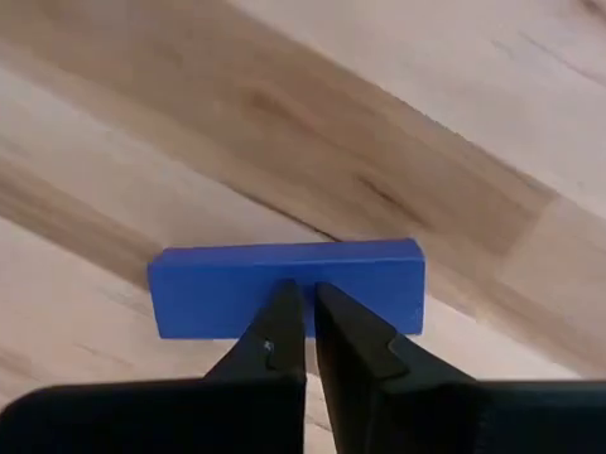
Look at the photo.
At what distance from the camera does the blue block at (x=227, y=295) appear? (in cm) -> ~11 cm
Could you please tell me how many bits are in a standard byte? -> Eight bits
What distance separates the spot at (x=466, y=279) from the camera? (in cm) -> ~12 cm
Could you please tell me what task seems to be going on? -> Picking up or placing a block
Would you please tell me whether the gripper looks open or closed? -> The gripper looks nearly closed, with only a narrow gap between its fingertips.
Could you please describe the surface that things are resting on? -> It is a light wooden surface with brown grain and darker streaks.
